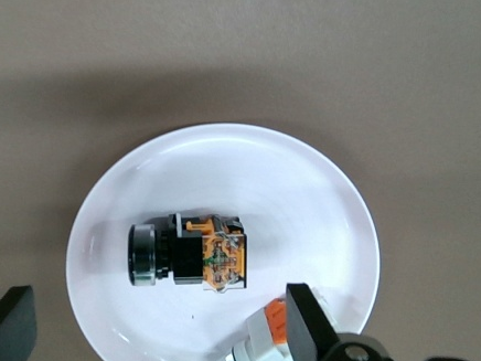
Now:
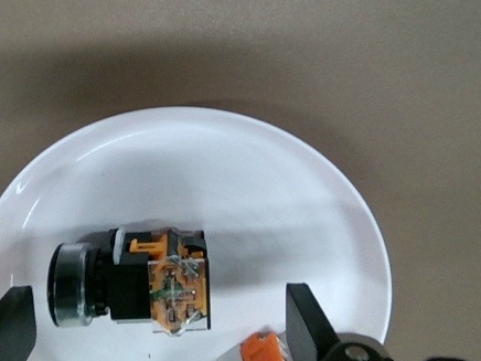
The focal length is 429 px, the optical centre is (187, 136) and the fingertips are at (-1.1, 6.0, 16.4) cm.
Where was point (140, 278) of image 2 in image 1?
[197, 248]
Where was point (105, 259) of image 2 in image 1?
[170, 234]
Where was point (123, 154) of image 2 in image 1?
[179, 158]
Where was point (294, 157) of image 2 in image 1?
[307, 161]
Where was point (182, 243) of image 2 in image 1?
[224, 224]
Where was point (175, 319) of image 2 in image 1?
[221, 280]
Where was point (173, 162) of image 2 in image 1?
[217, 164]
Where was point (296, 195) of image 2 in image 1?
[309, 192]
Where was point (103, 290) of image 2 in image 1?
[168, 257]
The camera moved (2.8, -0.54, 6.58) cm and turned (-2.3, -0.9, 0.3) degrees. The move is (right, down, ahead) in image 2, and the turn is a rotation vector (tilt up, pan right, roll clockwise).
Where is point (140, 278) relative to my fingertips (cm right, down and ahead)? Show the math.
In image 1: (197, 248)
Lens distortion: small
Without the rotation = (197, 248) rotated by (2.3, 0.9, -0.3) degrees = (204, 230)
Shift in x = 204 - 140 = 64 px
Pixels from centre = 204 - 187 = 17 px
Depth = (focal length * move right - pixels from centre * move ahead) / shift = (429 * 2.8 - 17 * 6.58) / 64 = (1201.2 - 111.86) / 64 = 1089.34 / 64 = 17.0 cm
Right of the camera = (x - centre x) * depth / focal length = (140 - 187) * 17.0 / 429 = -1.9 cm
Down from the camera = (y - centre y) * depth / focal length = (278 - 136) * 17.0 / 429 = 5.6 cm
Offset = (right, down, depth) - fingertips = (-1.9, 5.6, 17.0) - (-1.1, 6.0, 16.4) = (-0.8, -0.4, 0.6) cm
Between the fingers? maybe
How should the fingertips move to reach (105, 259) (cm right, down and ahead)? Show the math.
In image 1: (170, 234)
Lens distortion: small
Without the rotation = (170, 234) rotated by (2.3, 0.9, -0.3) degrees = (177, 216)
Shift in x = 177 - 105 = 72 px
Pixels from centre = 177 - 187 = -10 px
Depth = (focal length * move right - pixels from centre * move ahead) / shift = (429 * 2.8 - (-10) * 6.58) / 72 = (1201.2 - (-65.8)) / 72 = 1267 / 72 = 17.6 cm
Right of the camera = (x - centre x) * depth / focal length = (105 - 187) * 17.6 / 429 = -3.4 cm
Down from the camera = (y - centre y) * depth / focal length = (259 - 136) * 17.6 / 429 = 5.0 cm
Offset = (right, down, depth) - fingertips = (-3.4, 5.0, 17.6) - (-1.1, 6.0, 16.4) = (-2.3, -1.0, 1.2) cm
Between the fingers? maybe
